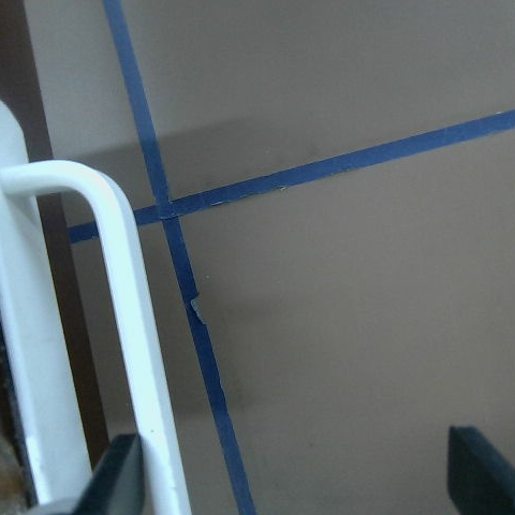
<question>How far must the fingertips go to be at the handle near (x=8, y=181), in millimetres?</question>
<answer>115 millimetres</answer>
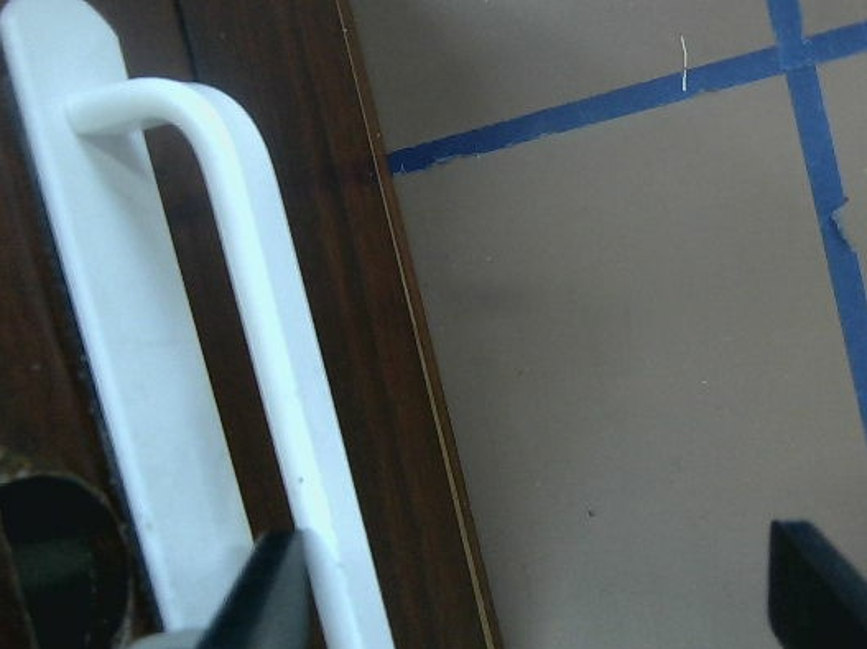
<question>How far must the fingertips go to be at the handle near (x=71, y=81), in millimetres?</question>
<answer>129 millimetres</answer>
